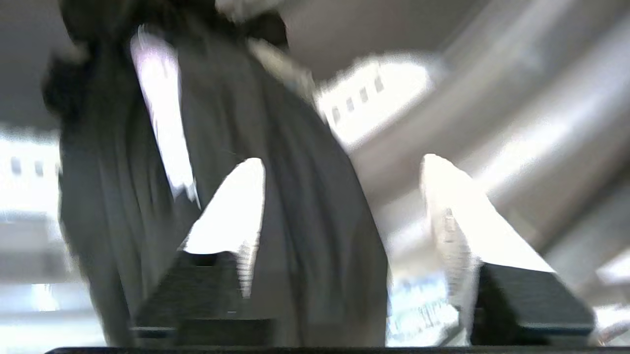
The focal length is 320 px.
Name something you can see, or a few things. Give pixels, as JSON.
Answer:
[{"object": "blurred garment", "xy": [295, 206]}]

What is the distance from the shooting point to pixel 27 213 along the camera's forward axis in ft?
0.57

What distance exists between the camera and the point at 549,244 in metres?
0.26
